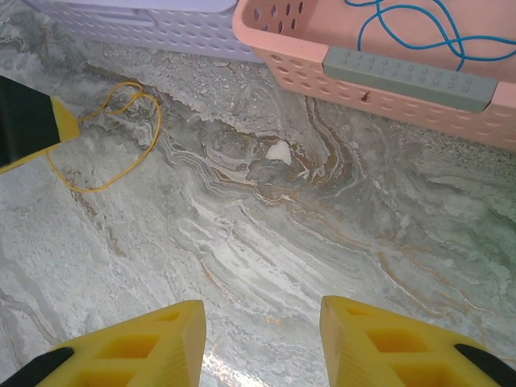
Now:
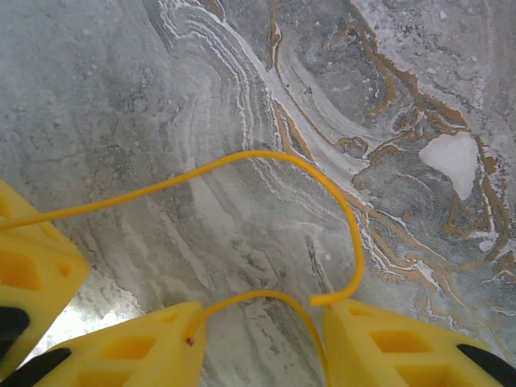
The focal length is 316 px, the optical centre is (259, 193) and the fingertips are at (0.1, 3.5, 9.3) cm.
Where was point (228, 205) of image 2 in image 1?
[209, 207]
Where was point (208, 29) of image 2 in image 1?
[183, 156]
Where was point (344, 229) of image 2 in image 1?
[250, 196]
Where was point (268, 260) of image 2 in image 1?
[228, 219]
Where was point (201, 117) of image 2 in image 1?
[190, 184]
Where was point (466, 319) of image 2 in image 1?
[310, 207]
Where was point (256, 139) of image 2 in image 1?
[209, 181]
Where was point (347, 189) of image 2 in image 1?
[245, 182]
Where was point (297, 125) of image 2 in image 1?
[221, 170]
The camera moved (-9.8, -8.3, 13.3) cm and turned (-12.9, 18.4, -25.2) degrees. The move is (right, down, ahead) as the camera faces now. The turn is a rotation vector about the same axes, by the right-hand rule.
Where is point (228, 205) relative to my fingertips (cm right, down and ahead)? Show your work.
Match in image 1: (209, 207)
Lens distortion: small
Corrected for the turn = (209, 207) rotated by (12.9, -18.4, 25.2) degrees = (111, 84)
Parallax in y = 84 - 205 = -121 px
Pixels from centre = 84 - 193 = -109 px
Depth = (focal length * move down - pixels from centre * move ahead) / parallax = (316 * (-8.3) - (-109) * 13.3) / (-121) = (-2622.8 - (-1449.7)) / (-121) = -1173.1 / (-121) = 9.7 cm
Right of the camera = (x - centre x) * depth / focal length = (228 - 259) * 9.7 / 316 = -1.0 cm
Down from the camera = (y - centre y) * depth / focal length = (205 - 193) * 9.7 / 316 = 0.4 cm
From the fingertips = (right, down, depth) - fingertips = (-1.0, 0.4, 9.7) - (0.1, 3.5, 9.3) = (-1.1, -3.1, 0.4) cm
Between the fingers? no
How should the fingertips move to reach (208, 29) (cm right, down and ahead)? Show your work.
Match in image 1: (183, 156)
Lens distortion: small
Corrected for the turn = (183, 156) rotated by (12.9, -18.4, 25.2) degrees = (103, 11)
Parallax in x = 103 - 208 = -105 px
Pixels from centre = 103 - 259 = -156 px
Depth = (focal length * move right - pixels from centre * move ahead) / parallax = (316 * (-9.8) - (-156) * 13.3) / (-105) = (-3096.8 - (-2074.8)) / (-105) = -1022 / (-105) = 9.7 cm
Right of the camera = (x - centre x) * depth / focal length = (208 - 259) * 9.7 / 316 = -1.6 cm
Down from the camera = (y - centre y) * depth / focal length = (29 - 193) * 9.7 / 316 = -5.0 cm
From the fingertips = (right, down, depth) - fingertips = (-1.6, -5.0, 9.7) - (0.1, 3.5, 9.3) = (-1.7, -8.5, 0.4) cm
Between the fingers? no
